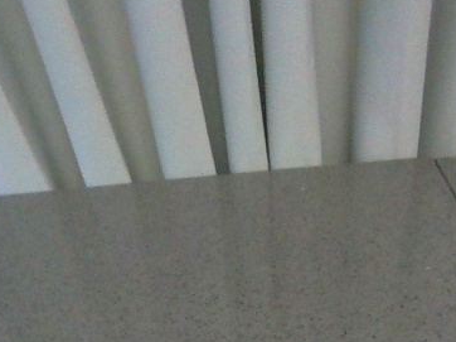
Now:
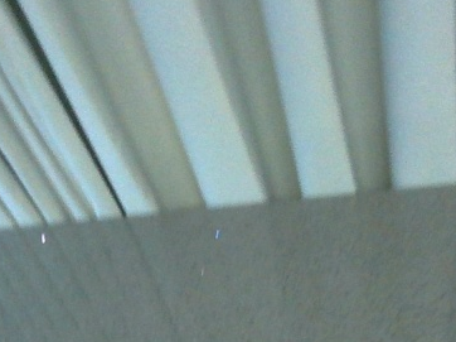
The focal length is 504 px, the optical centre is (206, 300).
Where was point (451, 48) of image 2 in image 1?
[187, 59]
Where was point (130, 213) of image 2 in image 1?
out of view
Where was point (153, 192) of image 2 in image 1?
out of view
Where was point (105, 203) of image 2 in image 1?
out of view
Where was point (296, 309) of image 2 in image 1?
[54, 277]
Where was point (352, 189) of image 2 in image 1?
[125, 182]
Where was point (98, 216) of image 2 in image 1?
out of view
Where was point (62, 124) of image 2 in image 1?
out of view
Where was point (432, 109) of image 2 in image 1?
[180, 110]
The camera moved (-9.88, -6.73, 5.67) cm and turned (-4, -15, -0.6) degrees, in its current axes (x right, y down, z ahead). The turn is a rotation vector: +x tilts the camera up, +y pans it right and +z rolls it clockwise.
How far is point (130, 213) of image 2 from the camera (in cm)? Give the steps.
Match in image 1: out of view, so can't triangulate
Depth ~ 68.8 cm
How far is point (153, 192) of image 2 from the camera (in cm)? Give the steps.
Match in image 1: out of view, so can't triangulate
Depth ~ 67.1 cm
